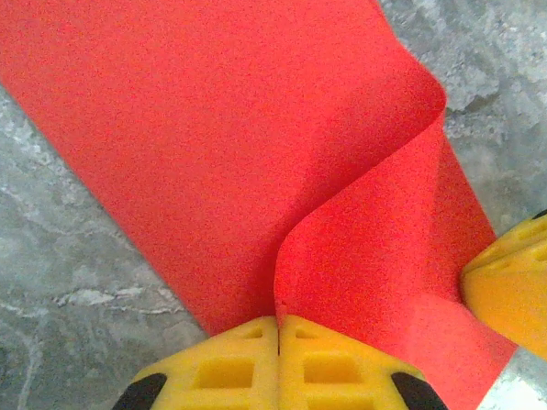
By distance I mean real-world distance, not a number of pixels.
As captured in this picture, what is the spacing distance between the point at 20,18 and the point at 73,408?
0.084 m

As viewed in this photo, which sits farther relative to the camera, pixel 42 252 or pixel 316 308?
pixel 316 308

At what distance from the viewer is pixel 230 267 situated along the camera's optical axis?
0.297 ft

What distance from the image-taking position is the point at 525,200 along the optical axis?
0.140 metres

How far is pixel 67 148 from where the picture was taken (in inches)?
3.02

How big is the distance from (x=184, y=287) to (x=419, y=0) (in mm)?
116

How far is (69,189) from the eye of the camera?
0.078 metres

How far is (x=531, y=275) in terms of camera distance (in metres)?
0.099

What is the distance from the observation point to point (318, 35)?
0.101m

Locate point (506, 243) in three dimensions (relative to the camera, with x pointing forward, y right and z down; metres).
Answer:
(0.124, 0.081, 0.013)

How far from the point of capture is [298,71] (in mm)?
99

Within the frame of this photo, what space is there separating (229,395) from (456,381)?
10.2 cm

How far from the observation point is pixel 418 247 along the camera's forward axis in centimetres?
11.6

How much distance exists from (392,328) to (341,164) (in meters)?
0.053

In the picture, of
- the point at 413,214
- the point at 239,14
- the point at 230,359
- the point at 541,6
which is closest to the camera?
the point at 230,359

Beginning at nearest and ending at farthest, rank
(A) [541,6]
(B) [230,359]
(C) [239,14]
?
(B) [230,359] < (C) [239,14] < (A) [541,6]

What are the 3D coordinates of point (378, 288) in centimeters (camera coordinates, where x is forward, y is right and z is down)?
(10.8, 3.1, 2.5)

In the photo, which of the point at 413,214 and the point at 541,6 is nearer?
the point at 413,214

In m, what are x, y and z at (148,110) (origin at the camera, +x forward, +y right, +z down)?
(0.082, -0.029, -0.022)

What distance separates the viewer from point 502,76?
0.134 m

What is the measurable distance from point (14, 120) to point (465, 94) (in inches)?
5.29

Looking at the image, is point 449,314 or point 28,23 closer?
point 28,23
